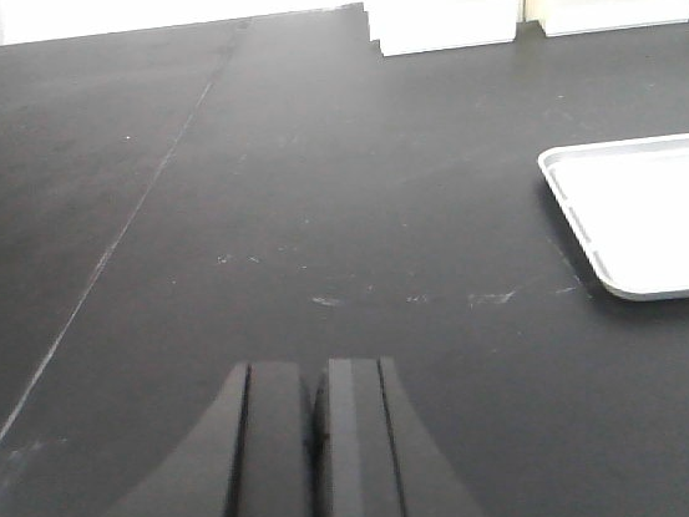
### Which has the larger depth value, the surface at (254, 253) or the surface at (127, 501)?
surface at (254, 253)

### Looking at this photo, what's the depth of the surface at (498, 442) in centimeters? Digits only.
25.4

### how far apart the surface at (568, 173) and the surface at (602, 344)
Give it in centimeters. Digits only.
14.1

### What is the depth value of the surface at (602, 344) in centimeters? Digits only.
28.8

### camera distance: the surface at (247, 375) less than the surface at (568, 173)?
yep

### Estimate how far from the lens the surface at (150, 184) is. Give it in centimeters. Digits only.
46.1

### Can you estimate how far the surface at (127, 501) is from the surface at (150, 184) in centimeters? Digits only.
41.4

